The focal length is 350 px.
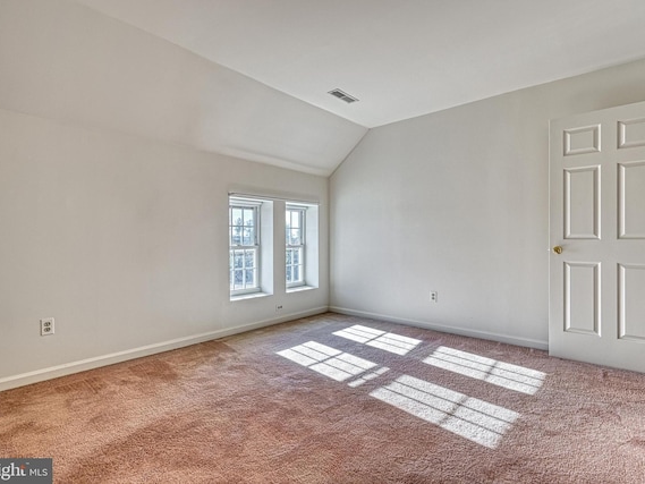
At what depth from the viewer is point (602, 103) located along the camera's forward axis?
3.06 metres

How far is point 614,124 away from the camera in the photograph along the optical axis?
2847 millimetres

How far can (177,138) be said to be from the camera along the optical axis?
3626 millimetres

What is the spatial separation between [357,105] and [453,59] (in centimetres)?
128

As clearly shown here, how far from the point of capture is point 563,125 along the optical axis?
309cm

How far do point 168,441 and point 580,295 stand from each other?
337 cm

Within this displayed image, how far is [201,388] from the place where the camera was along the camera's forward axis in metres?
2.70

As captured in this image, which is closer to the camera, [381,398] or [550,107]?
[381,398]

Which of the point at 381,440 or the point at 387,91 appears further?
the point at 387,91

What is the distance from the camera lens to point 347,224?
16.7ft

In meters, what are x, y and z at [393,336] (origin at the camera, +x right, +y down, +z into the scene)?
(0.81, 1.07, 3.96)

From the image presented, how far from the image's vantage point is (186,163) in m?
3.75

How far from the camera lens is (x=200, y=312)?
388cm

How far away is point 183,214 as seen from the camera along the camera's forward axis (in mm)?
3731

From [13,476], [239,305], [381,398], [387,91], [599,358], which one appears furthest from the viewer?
[239,305]

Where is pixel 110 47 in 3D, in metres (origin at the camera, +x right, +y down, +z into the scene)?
(-1.55, -1.43, 2.65)

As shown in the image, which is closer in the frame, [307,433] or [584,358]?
[307,433]

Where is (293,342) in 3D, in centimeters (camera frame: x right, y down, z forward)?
(-31, 108, 380)

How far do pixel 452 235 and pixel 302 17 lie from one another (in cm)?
272

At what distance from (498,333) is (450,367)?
102 cm

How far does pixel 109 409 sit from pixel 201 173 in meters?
2.37

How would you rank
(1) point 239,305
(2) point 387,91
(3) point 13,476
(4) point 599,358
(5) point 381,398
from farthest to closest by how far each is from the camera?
(1) point 239,305
(2) point 387,91
(4) point 599,358
(5) point 381,398
(3) point 13,476

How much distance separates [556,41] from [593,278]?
197cm
